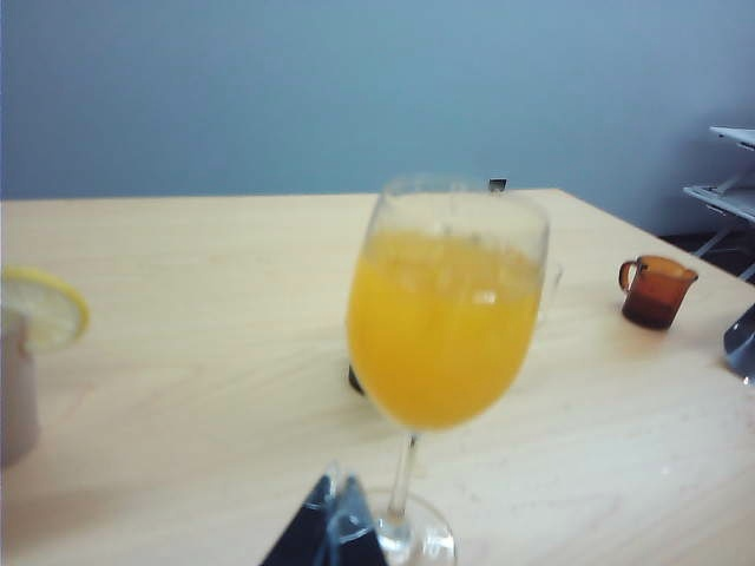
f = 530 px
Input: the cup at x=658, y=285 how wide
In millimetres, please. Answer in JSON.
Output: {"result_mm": 69}
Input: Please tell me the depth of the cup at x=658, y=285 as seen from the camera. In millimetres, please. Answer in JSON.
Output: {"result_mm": 536}
